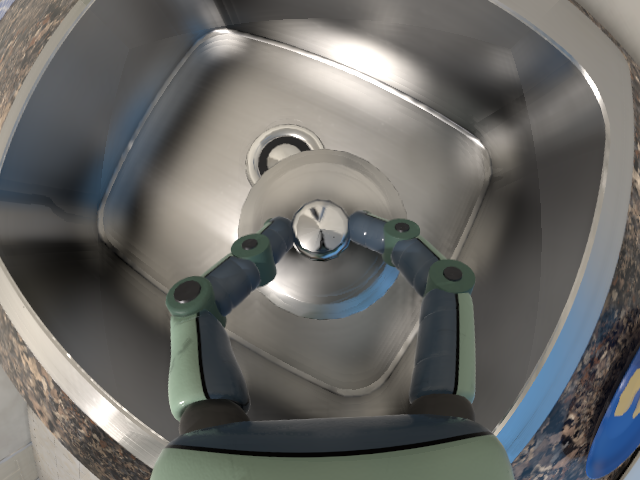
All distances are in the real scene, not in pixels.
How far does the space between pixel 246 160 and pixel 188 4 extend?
0.774 ft

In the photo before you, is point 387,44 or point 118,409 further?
point 387,44

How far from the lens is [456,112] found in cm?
27.2

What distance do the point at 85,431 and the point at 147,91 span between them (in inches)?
15.20

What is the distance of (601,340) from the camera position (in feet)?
0.38

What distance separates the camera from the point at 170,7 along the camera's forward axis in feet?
0.76

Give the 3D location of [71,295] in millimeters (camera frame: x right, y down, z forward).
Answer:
(-230, 51, 186)

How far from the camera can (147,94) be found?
0.29m

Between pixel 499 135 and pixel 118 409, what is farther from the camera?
pixel 499 135

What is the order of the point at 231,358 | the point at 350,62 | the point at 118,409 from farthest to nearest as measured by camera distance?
the point at 350,62
the point at 118,409
the point at 231,358

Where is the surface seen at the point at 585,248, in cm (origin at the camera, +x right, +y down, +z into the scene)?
(16.5, 0.5, 12.0)

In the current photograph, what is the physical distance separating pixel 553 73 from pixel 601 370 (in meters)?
0.23

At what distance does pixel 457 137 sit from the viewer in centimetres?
29.2

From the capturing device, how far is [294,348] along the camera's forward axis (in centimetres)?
29.6

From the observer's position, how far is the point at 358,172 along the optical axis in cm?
10.5

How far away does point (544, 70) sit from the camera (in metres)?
0.15

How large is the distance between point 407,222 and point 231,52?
0.36m

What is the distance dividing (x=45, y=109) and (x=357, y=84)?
0.35m

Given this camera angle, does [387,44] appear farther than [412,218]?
No

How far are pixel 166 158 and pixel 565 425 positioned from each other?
47.9cm

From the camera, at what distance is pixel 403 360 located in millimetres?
281

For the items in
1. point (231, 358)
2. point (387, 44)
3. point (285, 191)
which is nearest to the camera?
point (231, 358)

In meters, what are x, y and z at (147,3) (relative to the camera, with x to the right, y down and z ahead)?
(-0.199, -0.273, 0.199)
